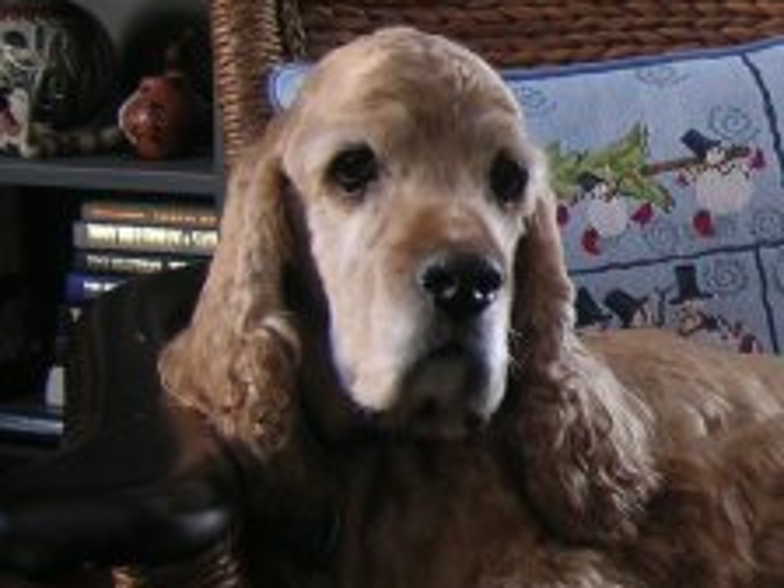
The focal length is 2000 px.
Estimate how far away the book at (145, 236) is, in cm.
230.1
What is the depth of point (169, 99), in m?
2.236
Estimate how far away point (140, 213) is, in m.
2.295
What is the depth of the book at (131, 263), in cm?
232.4
